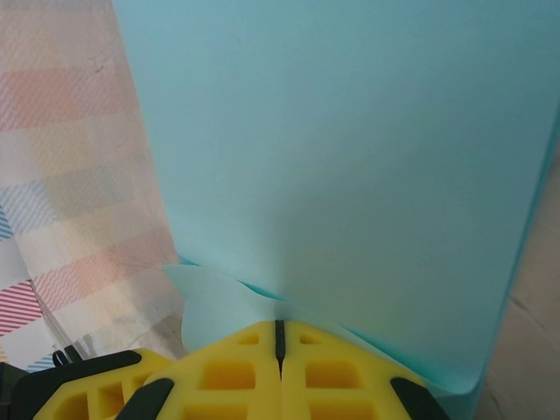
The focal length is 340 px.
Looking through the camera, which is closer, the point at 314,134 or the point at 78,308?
the point at 314,134

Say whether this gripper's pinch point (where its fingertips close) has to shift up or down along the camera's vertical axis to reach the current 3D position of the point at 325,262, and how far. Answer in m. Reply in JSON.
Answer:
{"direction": "up", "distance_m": 0.024}

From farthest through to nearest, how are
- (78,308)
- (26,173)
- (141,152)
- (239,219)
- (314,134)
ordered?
(78,308) > (26,173) > (141,152) > (239,219) > (314,134)

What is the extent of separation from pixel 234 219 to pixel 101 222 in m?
0.124

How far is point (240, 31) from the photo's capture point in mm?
70

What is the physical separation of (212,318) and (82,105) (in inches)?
4.15

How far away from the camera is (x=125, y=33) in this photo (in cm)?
10.1

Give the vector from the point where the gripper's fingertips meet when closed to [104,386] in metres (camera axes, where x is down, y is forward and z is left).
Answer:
(0.026, 0.025, 0.061)

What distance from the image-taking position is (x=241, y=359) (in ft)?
0.230

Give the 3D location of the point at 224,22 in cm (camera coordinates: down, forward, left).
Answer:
(-4.0, 7.2, 1.1)

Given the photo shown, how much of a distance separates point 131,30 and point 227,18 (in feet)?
0.143

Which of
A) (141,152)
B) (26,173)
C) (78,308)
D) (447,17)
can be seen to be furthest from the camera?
(78,308)

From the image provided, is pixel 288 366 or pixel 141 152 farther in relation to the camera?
pixel 141 152

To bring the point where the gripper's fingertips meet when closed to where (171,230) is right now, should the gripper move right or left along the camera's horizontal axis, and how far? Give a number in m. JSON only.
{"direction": "left", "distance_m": 0.039}

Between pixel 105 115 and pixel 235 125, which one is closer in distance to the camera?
pixel 235 125

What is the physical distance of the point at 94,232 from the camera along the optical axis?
197 mm

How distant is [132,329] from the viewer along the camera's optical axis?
212mm

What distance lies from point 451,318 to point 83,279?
279mm

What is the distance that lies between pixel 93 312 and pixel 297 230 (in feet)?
0.900

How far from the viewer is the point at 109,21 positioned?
0.344 ft

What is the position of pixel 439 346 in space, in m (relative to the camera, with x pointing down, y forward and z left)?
(0.024, 0.062, -0.030)

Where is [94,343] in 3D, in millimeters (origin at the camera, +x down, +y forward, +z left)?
(130, 335, 178)

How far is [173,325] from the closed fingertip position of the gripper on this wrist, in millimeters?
83

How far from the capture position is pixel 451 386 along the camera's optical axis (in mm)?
63

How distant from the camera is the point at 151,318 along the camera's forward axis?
17.7 cm

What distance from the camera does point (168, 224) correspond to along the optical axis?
12.4cm

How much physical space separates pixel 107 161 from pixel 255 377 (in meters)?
0.118
